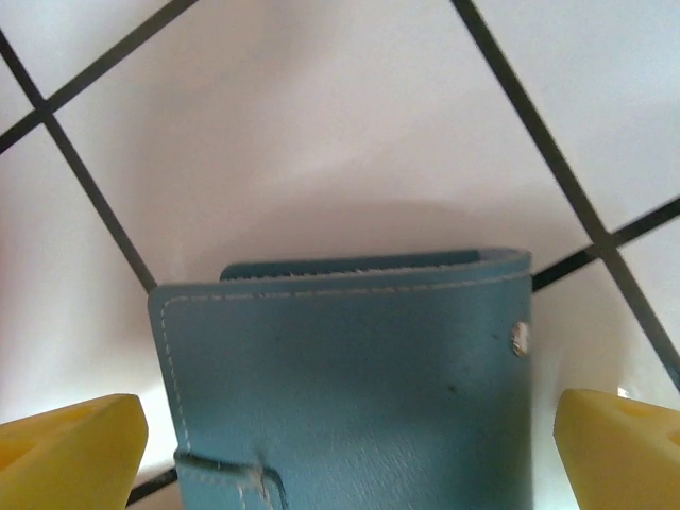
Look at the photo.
- the spot at (x=323, y=101) camera range: 10 centimetres
- the teal wallet near (x=351, y=372) camera range: 8 centimetres
- the spot at (x=599, y=187) camera range: 9 centimetres
- the spot at (x=360, y=97) camera range: 10 centimetres
- the spot at (x=549, y=274) camera range: 10 centimetres
- the spot at (x=26, y=61) camera range: 11 centimetres
